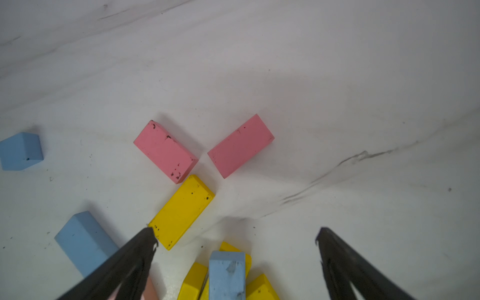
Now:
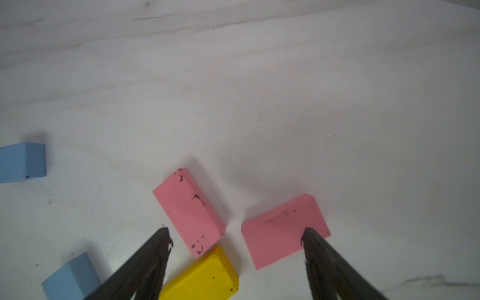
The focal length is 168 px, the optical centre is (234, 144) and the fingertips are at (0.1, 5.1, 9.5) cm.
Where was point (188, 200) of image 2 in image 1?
[162, 141]
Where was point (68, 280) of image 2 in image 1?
[76, 229]
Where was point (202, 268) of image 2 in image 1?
[182, 188]
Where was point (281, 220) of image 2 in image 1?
[236, 137]
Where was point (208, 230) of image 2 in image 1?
[182, 159]
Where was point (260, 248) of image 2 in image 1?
[223, 161]
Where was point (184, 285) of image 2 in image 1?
[170, 205]
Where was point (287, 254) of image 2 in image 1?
[246, 160]
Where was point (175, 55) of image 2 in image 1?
[135, 39]
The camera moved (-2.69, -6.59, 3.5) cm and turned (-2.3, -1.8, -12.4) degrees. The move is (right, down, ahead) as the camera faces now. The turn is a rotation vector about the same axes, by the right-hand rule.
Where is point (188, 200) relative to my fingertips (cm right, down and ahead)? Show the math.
Match in image 1: (162, 141)
Lens distortion: small
With the camera's turn undone = (162, 141) rotated by (2.3, 1.8, 12.4) degrees = (171, 120)
Parallax in y = 120 - 200 = -80 px
Pixels from centre = 120 - 144 = -24 px
Depth = (focal length * move down - pixels from centre * move ahead) / parallax = (168 * (-6.59) - (-24) * 3.5) / (-80) = (-1107.12 - (-84)) / (-80) = -1023.12 / (-80) = 12.8 cm
Right of the camera ≈ -3.5 cm
Down from the camera ≈ 4.0 cm
Offset = (right, down, depth) - fingertips = (-3.5, 4.0, 12.8) - (0.1, 5.1, 9.5) = (-3.6, -1.1, 3.3) cm
Between the fingers? no
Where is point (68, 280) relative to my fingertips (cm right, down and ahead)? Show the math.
Match in image 1: (76, 229)
Lens distortion: small
With the camera's turn undone = (76, 229) rotated by (2.3, 1.8, 12.4) degrees = (75, 185)
Parallax in y = 185 - 280 = -95 px
Pixels from centre = 185 - 144 = 41 px
Depth = (focal length * move down - pixels from centre * move ahead) / parallax = (168 * (-6.59) - 41 * 3.5) / (-95) = (-1107.12 - 143.5) / (-95) = -1250.62 / (-95) = 13.2 cm
Right of the camera ≈ -13.0 cm
Down from the camera ≈ 10.1 cm
Offset = (right, down, depth) - fingertips = (-13.0, 10.1, 13.2) - (0.1, 5.1, 9.5) = (-13.1, 5.0, 3.7) cm
Between the fingers? no
